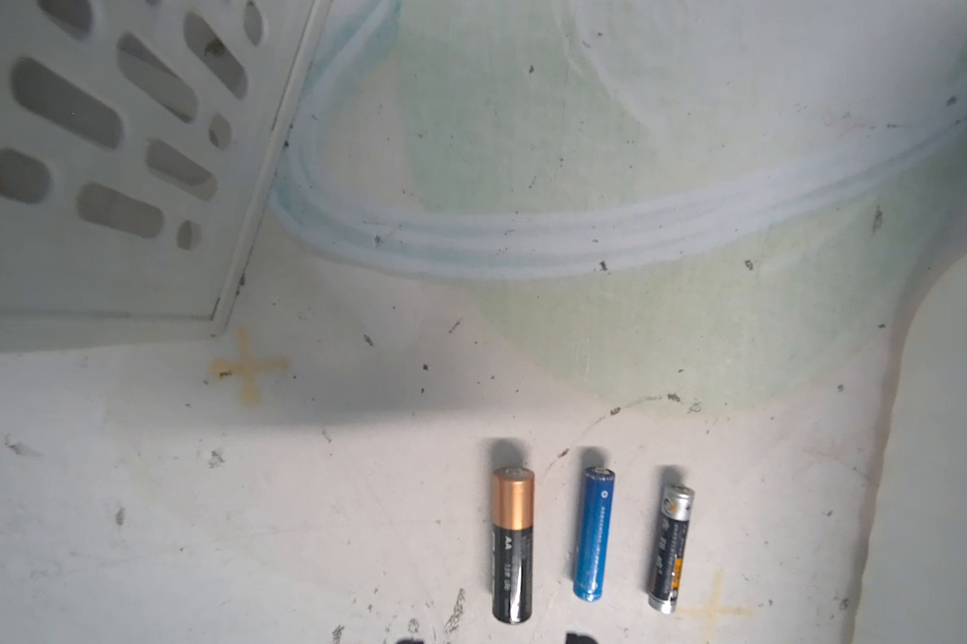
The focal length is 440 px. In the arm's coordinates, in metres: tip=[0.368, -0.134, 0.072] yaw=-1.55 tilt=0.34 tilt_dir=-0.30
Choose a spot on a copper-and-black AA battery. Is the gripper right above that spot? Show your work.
Copper-and-black AA battery: pixel (514, 479)
Where the gripper would land: (477, 514)
Offset right in the image ~ 0.011 m
Offset up in the image ~ 0.016 m
Image right, in the arm's axes = (cos(yaw), sin(yaw)) = (cos(-1.55), sin(-1.55)) = (0.021, -1.000)
Image up, in the arm's axes = (-sin(yaw), cos(yaw)) = (1.000, 0.021)
Move = offset right * image right + offset up * image up = 0.011 * (0.021, -1.000) + 0.016 * (1.000, 0.021) = (0.016, -0.011) m
Goal = tip + move = (0.368, -0.134) + (0.016, -0.011) = (0.384, -0.145) m
Length of the move = sqrt(0.016**2 + (-0.011)**2) = 0.019 m
Lined up (within 0.02 m)? 0.019 < 0.02, so yes
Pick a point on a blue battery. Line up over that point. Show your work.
Blue battery: pixel (597, 477)
Where the gripper would land: (477, 514)
Offset right in the image ~ 0.040 m
Offset up in the image ~ 0.015 m
Image right, in the arm's axes = (cos(yaw), sin(yaw)) = (cos(-1.55), sin(-1.55)) = (0.021, -1.000)
Image up, in the arm's axes = (-sin(yaw), cos(yaw)) = (1.000, 0.021)
Move = offset right * image right + offset up * image up = 0.040 * (0.021, -1.000) + 0.015 * (1.000, 0.021) = (0.016, -0.040) m
Goal = tip + move = (0.368, -0.134) + (0.016, -0.040) = (0.384, -0.174) m
Length of the move = sqrt(0.016**2 + (-0.040)**2) = 0.043 m
Lined up already (within 0.02 m)? 0.043 >= 0.02, so no
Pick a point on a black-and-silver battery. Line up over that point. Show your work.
Black-and-silver battery: pixel (676, 496)
Where the gripper would land: (477, 514)
Offset right in the image ~ 0.068 m
Offset up in the image ~ 0.008 m
Image right, in the arm's axes = (cos(yaw), sin(yaw)) = (cos(-1.55), sin(-1.55)) = (0.021, -1.000)
Image up, in the arm's axes = (-sin(yaw), cos(yaw)) = (1.000, 0.021)
Move = offset right * image right + offset up * image up = 0.068 * (0.021, -1.000) + 0.008 * (1.000, 0.021) = (0.009, -0.068) m
Goal = tip + move = (0.368, -0.134) + (0.009, -0.068) = (0.377, -0.202) m
Length of the move = sqrt(0.009**2 + (-0.068)**2) = 0.069 m
Lined up already (within 0.02 m)? 0.069 >= 0.02, so no
